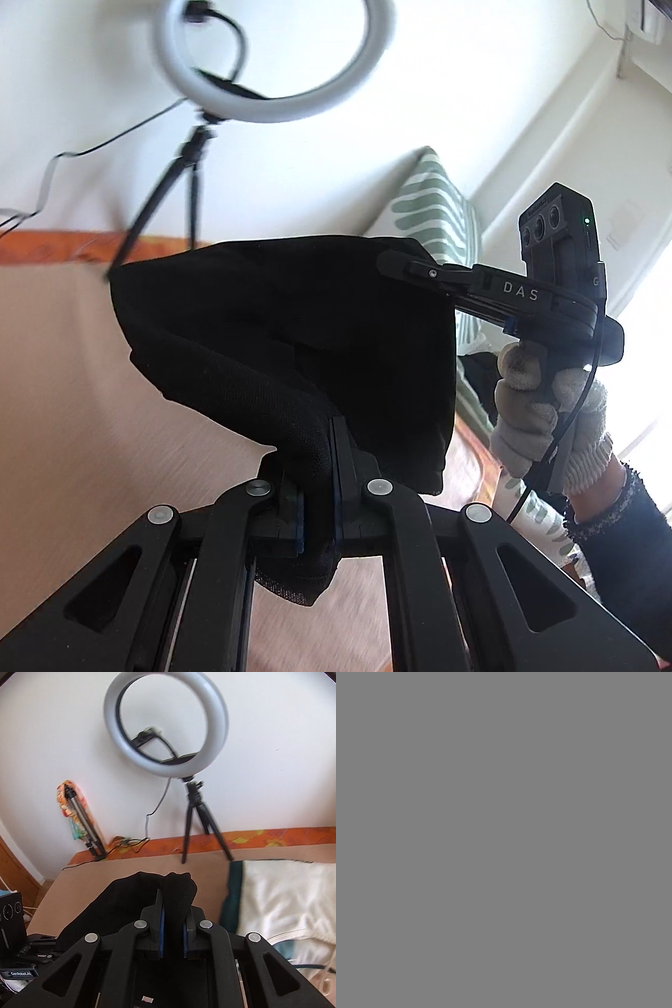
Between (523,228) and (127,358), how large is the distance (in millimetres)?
372

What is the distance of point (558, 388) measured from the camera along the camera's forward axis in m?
0.16

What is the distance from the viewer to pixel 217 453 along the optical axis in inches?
9.82

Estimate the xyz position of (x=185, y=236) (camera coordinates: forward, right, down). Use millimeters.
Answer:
(467, -247, -167)

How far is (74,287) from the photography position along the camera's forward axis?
254 mm

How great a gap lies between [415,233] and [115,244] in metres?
0.62

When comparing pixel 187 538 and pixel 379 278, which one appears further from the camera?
pixel 379 278

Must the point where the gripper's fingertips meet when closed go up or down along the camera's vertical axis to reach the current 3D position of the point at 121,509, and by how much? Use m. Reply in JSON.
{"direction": "down", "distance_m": 0.083}

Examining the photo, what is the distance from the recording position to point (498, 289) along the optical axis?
15.3 centimetres

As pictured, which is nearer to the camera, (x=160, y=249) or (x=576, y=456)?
(x=576, y=456)

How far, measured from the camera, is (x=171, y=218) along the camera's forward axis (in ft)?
1.38

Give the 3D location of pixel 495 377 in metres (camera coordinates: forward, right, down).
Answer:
(0.703, 0.390, 0.097)

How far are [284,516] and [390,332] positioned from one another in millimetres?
150

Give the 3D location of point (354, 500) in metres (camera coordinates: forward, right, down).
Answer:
(0.074, 0.005, 0.042)

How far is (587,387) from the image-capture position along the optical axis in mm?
150

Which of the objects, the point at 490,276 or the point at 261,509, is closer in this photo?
the point at 261,509

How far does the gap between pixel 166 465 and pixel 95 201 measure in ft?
1.17

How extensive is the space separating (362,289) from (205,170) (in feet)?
1.17

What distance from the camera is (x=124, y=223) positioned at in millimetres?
369

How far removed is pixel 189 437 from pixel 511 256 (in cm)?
153.7

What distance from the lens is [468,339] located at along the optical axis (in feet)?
3.41

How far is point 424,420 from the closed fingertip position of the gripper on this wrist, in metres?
0.11

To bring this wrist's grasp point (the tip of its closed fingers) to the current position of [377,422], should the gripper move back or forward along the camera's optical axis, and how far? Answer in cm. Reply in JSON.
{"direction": "forward", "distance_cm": 5.8}

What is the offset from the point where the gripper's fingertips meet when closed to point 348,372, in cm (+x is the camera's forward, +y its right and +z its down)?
(5.8, 1.4, -1.7)

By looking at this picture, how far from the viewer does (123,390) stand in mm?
227

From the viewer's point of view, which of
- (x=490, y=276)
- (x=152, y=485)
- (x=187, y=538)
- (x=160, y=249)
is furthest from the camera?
(x=160, y=249)

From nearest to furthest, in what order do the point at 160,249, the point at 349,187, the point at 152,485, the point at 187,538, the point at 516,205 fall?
the point at 187,538, the point at 152,485, the point at 160,249, the point at 349,187, the point at 516,205
